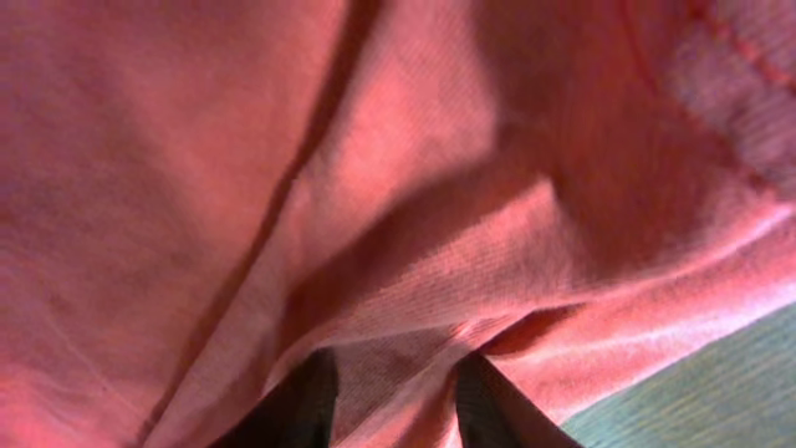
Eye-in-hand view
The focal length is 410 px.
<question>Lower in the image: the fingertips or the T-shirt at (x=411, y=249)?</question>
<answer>the fingertips</answer>
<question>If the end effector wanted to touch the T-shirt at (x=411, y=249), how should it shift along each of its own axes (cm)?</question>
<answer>right by 0.3 cm, up by 3.5 cm, back by 0.5 cm</answer>
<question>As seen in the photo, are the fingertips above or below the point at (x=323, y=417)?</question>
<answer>above</answer>
